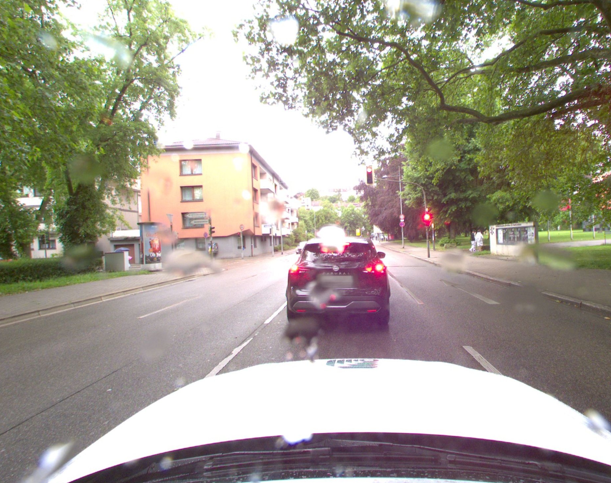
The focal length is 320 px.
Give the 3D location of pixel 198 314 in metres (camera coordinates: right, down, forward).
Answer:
(-2.32, 1.59, 7.53)

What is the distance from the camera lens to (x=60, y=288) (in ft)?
44.3

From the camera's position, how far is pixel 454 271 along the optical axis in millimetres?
13900

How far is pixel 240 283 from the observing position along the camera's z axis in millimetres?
12704

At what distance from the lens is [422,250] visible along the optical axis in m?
30.7

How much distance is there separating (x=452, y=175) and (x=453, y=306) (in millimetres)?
27726

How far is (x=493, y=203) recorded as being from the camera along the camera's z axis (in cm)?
2632

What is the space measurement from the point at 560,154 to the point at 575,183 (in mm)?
2028

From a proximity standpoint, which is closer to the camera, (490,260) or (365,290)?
(365,290)

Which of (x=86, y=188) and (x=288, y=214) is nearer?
(x=86, y=188)

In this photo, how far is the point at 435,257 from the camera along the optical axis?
865 inches

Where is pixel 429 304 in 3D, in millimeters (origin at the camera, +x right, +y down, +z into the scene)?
(2901, 1453, 7143)

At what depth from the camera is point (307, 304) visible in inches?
208

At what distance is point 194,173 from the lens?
1418 inches

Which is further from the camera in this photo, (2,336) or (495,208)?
(495,208)

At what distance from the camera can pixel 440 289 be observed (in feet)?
30.1

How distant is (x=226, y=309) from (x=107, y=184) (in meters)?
14.0

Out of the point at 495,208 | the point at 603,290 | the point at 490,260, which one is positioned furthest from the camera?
the point at 495,208

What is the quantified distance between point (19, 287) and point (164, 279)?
4.68 metres

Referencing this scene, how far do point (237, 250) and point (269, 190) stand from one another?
34.0ft

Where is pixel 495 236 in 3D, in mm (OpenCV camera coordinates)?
(11885, -319, 18599)

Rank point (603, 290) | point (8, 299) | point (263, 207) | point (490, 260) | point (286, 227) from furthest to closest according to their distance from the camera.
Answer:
point (286, 227), point (263, 207), point (490, 260), point (8, 299), point (603, 290)

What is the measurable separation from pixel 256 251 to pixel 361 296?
34.3 m
